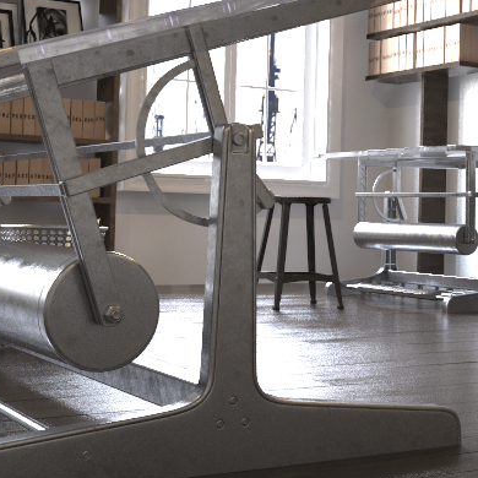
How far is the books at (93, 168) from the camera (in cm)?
622.7
